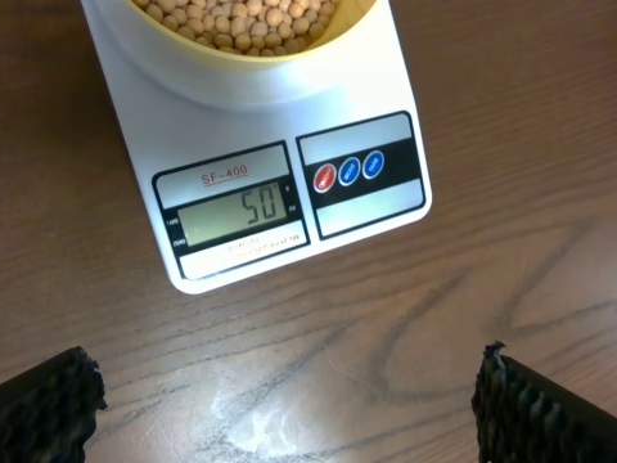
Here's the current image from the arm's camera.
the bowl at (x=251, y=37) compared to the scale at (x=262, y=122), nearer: bowl
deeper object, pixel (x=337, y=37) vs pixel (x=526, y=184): pixel (x=526, y=184)
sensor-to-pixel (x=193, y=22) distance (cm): 16.3
